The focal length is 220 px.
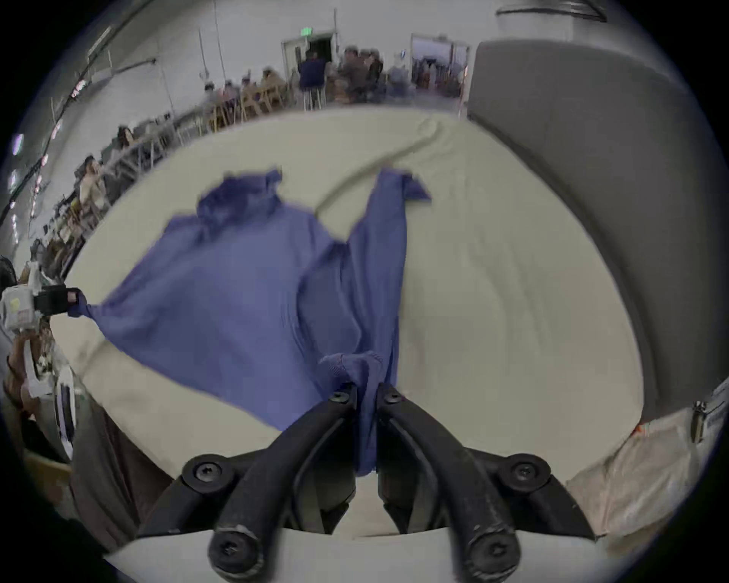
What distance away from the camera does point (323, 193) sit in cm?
33.8

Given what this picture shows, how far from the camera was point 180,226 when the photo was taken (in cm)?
31.2

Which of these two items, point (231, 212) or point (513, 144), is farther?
point (513, 144)

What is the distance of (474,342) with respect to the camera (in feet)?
0.640

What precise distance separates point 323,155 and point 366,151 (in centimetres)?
10.5

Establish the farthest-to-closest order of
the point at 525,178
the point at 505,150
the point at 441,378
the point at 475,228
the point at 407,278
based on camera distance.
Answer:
the point at 505,150 → the point at 525,178 → the point at 475,228 → the point at 407,278 → the point at 441,378

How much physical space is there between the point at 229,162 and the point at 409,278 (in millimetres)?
634

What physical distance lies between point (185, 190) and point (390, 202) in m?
0.572

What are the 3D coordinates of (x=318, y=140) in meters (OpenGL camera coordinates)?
(-0.133, 0.439, -0.518)

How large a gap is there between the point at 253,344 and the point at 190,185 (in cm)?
57.9

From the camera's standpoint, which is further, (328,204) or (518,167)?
(518,167)

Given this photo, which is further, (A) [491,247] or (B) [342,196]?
(B) [342,196]

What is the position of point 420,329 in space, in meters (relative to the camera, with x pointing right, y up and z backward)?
(0.055, -0.037, -0.206)

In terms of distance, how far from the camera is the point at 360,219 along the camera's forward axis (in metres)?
0.288

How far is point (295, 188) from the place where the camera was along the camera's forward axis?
1.158 ft

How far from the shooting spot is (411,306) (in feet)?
0.717

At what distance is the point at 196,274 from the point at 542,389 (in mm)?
445

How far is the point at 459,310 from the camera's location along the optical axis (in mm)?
216

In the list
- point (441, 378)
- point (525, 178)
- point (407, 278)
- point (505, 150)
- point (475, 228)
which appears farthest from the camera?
point (505, 150)

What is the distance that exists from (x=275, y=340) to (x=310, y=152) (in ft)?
1.585

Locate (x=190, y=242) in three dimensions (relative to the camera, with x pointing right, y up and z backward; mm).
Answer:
(-295, 83, -282)

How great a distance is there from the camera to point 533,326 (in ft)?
0.651

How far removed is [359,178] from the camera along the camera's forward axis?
14.49 inches
